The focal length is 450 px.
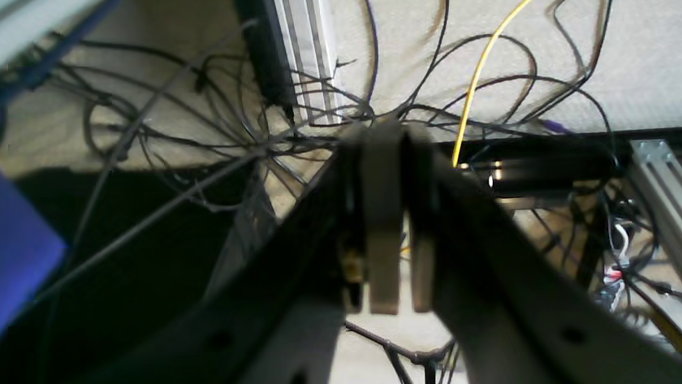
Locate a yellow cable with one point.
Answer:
(522, 4)

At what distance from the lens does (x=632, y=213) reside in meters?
0.616

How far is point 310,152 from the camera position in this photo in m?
0.706

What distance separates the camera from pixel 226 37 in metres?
0.649

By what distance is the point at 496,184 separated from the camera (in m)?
0.660

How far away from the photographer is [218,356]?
0.192ft

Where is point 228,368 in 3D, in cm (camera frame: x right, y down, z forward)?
(-1.3, 2.1, 5.6)

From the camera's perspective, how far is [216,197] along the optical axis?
0.730 m

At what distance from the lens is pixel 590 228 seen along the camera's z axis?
0.658 meters

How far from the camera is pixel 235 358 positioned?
5.8cm
